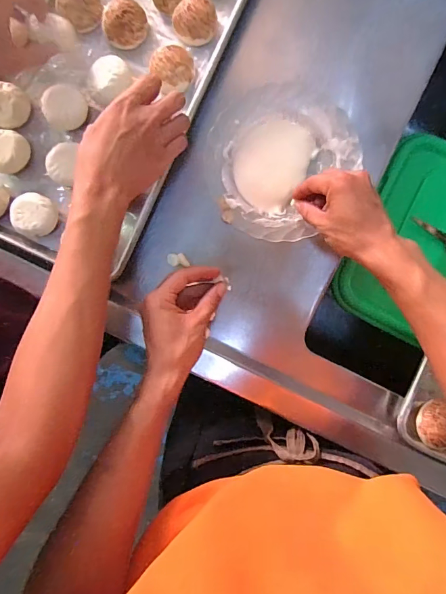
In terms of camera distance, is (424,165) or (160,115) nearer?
(160,115)

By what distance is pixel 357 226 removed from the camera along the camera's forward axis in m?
0.372

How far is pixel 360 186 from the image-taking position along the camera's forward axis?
1.228ft

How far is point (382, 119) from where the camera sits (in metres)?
0.493

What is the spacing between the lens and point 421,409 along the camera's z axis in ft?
1.538

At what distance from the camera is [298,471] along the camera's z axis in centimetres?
38.2

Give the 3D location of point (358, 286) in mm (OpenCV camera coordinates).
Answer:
(192, -15, 540)

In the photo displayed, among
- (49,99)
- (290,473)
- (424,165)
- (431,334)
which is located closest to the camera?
(431,334)

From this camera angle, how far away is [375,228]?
0.371 m

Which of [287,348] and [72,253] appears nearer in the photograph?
[72,253]

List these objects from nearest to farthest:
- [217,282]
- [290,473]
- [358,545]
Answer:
[358,545], [290,473], [217,282]

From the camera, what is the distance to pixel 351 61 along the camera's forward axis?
19.95 inches

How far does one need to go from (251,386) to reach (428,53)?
488 mm

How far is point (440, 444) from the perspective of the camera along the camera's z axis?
0.450 metres

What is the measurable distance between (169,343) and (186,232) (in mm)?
179

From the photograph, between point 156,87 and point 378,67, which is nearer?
point 156,87

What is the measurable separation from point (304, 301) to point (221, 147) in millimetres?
221

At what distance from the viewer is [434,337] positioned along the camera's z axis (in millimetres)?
340

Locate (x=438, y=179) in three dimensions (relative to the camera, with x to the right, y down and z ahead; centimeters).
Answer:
(30.7, -16.7, 53.7)

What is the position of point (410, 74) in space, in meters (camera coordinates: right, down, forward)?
(0.242, -0.288, 0.487)

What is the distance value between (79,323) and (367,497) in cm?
29.0

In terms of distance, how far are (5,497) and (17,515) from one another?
0.075 ft

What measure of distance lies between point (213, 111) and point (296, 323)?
288 mm
